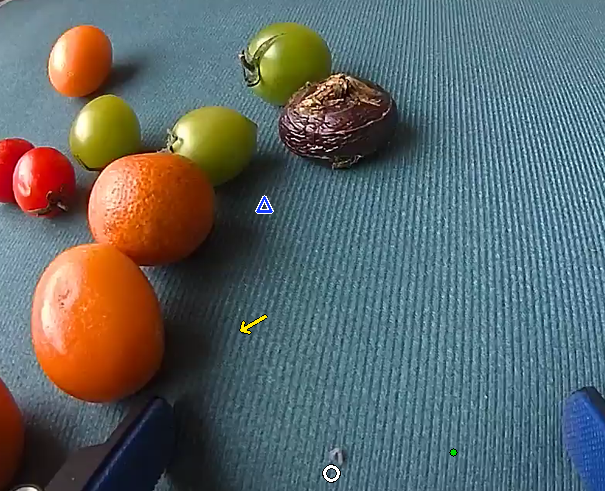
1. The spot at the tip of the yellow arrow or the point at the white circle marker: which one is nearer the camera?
point at the white circle marker
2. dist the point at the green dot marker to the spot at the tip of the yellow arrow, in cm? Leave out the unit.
6.5
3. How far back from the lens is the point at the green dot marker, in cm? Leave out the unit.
10.0
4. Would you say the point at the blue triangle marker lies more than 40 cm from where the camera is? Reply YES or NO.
NO
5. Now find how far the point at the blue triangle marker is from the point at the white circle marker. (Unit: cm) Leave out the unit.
9.0
